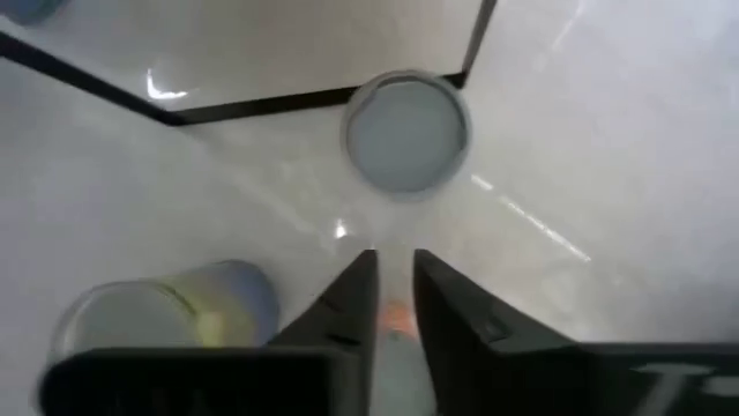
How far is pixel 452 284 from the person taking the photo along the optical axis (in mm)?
81

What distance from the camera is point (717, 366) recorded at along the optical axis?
34 millimetres

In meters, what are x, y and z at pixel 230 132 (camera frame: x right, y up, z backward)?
(-0.093, 0.052, -0.256)

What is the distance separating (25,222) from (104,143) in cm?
8.4

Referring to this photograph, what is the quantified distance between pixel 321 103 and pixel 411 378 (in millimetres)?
174

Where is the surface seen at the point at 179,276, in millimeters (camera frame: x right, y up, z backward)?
(-86, -31, -172)

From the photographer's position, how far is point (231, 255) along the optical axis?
0.254 metres

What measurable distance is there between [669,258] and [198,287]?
0.855 ft

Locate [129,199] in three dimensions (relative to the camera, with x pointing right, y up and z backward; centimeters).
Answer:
(-16.7, 0.7, -26.4)

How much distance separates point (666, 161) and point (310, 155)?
21.8cm

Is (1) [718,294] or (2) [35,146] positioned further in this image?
(2) [35,146]

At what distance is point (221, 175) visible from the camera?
256mm

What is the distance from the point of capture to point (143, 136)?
264 mm

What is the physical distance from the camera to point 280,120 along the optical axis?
0.828 ft

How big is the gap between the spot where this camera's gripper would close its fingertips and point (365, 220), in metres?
0.135

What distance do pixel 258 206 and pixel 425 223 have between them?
112 mm

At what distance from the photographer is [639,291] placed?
22.1 centimetres

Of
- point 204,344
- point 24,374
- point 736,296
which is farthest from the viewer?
point 24,374

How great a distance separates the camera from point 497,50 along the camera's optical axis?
235mm

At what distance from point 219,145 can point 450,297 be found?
0.225m

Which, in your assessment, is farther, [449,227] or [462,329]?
[449,227]

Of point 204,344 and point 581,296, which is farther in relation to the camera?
point 581,296

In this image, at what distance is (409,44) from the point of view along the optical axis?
24.3 centimetres

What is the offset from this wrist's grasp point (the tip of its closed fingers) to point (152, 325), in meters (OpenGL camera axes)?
(-0.100, -0.030, -0.047)

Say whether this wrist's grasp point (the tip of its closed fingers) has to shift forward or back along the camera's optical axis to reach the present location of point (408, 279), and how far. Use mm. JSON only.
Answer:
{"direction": "forward", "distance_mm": 129}

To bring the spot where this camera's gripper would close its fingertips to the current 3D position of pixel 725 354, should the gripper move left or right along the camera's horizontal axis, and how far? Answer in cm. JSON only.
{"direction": "right", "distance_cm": 2.3}

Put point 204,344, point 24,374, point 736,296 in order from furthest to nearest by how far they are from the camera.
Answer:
point 24,374 > point 736,296 > point 204,344
